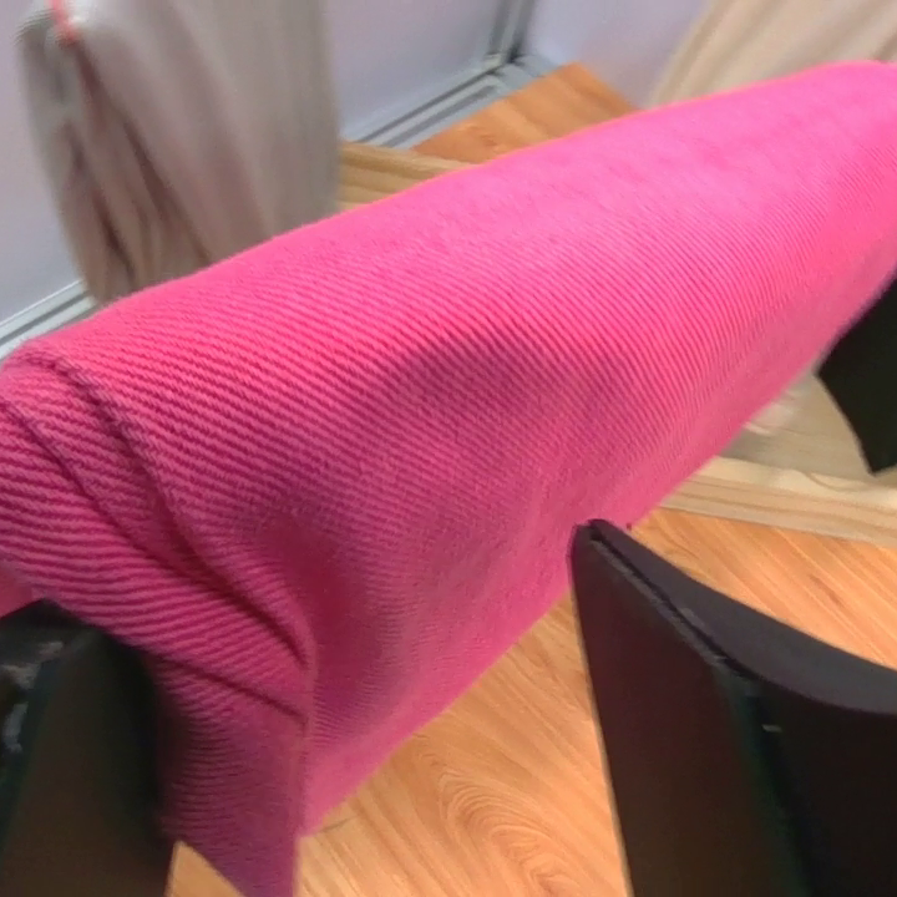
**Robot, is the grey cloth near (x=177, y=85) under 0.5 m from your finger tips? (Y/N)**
Y

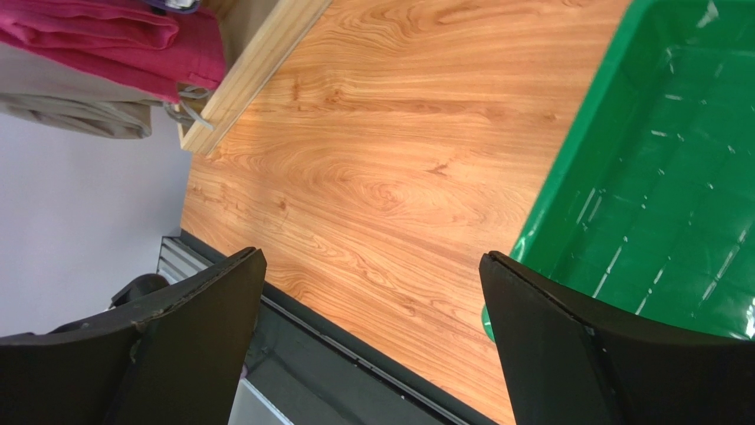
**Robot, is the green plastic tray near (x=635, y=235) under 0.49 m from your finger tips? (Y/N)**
Y

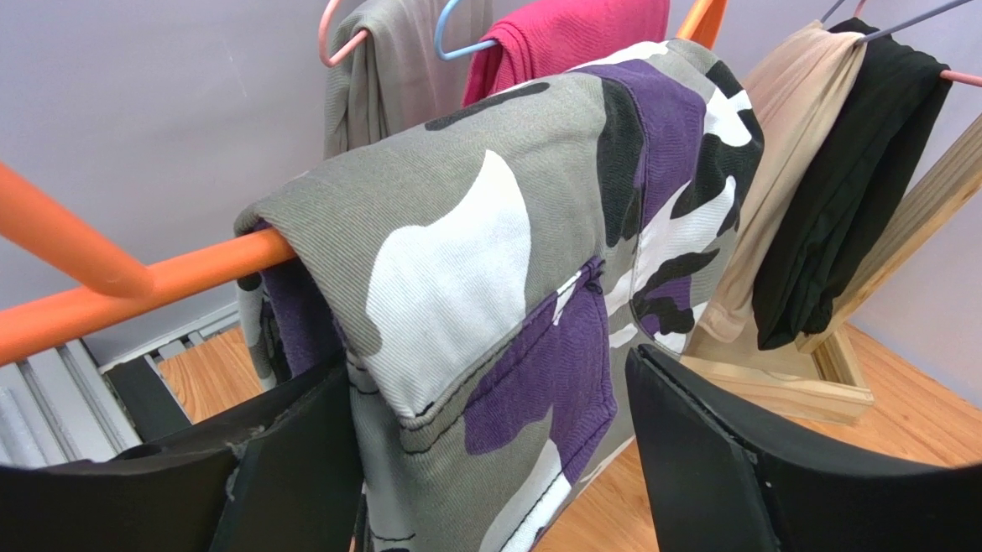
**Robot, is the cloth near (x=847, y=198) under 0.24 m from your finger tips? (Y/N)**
N

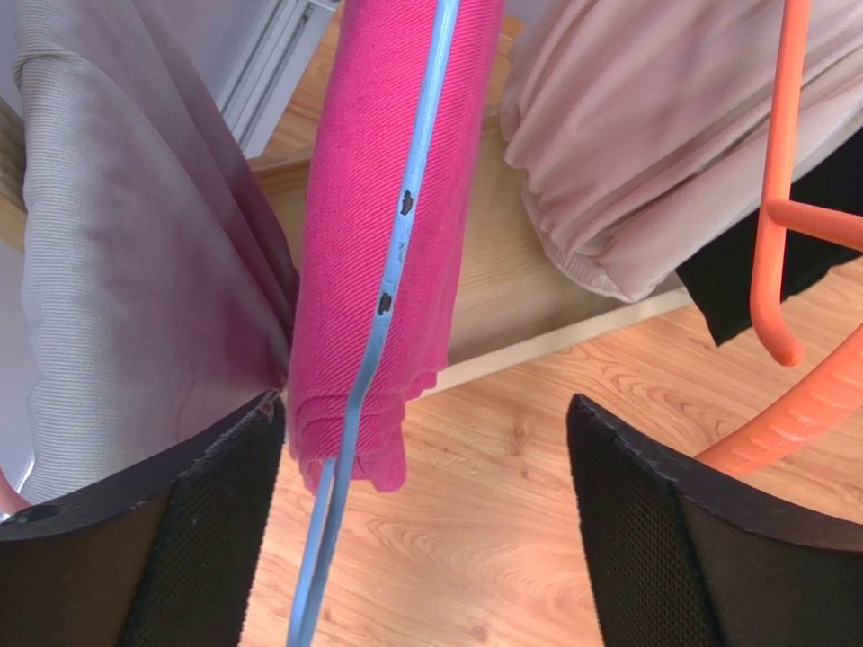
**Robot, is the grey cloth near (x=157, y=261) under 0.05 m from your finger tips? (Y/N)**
N

